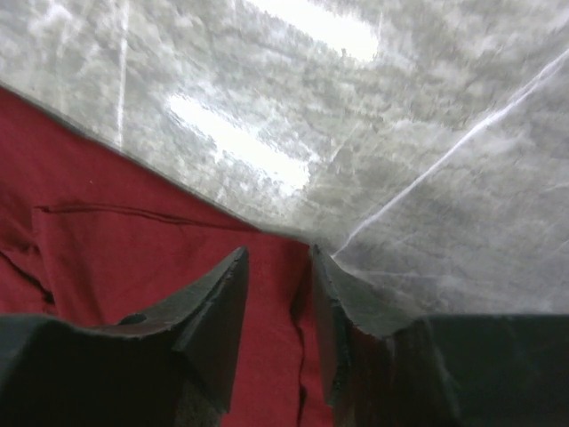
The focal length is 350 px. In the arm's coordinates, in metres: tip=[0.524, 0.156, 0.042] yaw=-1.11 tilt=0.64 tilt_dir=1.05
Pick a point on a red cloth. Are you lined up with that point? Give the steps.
Red cloth: pixel (101, 237)
Going straight down, the gripper lands at: (299, 234)
Offset right in the image ≈ -0.122 m
Offset up in the image ≈ -0.018 m
Image right, in the arm's axes = (cos(yaw), sin(yaw)) = (cos(-1.11), sin(-1.11)) = (0.445, -0.896)
Image up, in the arm's axes = (-sin(yaw), cos(yaw)) = (0.896, 0.445)
Move = offset right · image right + offset up · image up = -0.122 · (0.445, -0.896) + (-0.018) · (0.896, 0.445) = (-0.070, 0.101) m
Goal = tip + move = (0.524, 0.156) + (-0.070, 0.101) = (0.454, 0.257) m
Length of the move = √((-0.070)² + 0.101²) = 0.123 m
Lined up (within 0.02 m)? 0.123 ≥ 0.02, so no
